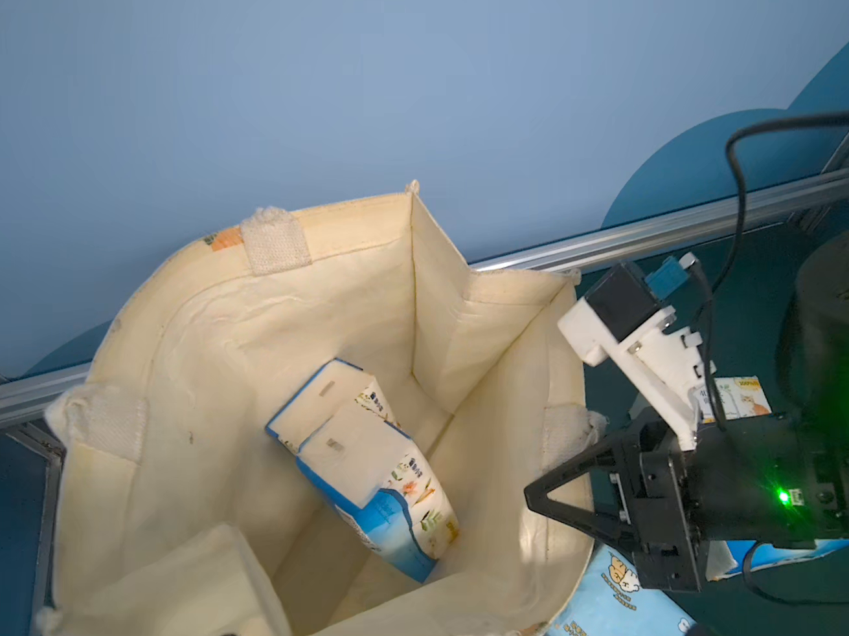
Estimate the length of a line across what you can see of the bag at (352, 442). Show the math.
Real size ≈ 28.6 cm
Edge pixels: (62, 479), (587, 414)
Apparent size = √((587 - 62)² + (479 - 414)²) = 529 px
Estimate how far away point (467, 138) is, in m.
0.459
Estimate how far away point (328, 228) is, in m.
0.286
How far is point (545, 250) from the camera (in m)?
0.583
